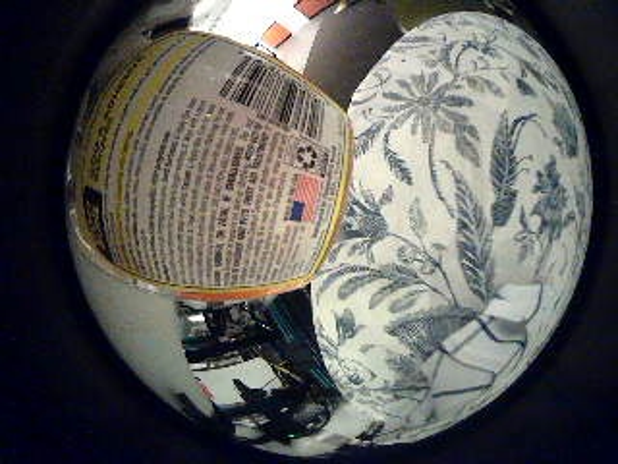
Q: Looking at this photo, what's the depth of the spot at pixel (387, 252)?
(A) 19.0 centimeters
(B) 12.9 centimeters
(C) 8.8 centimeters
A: (B) 12.9 centimeters
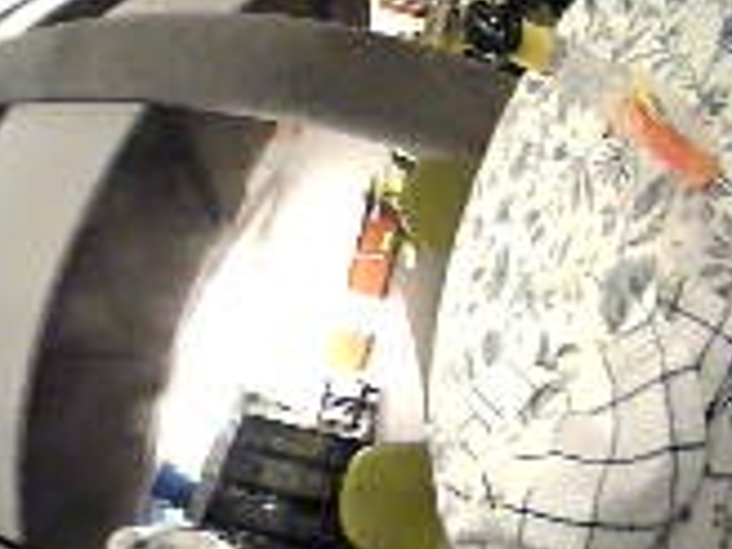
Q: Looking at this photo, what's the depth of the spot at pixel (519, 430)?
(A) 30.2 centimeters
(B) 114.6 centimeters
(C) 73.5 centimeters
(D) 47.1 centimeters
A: (A) 30.2 centimeters
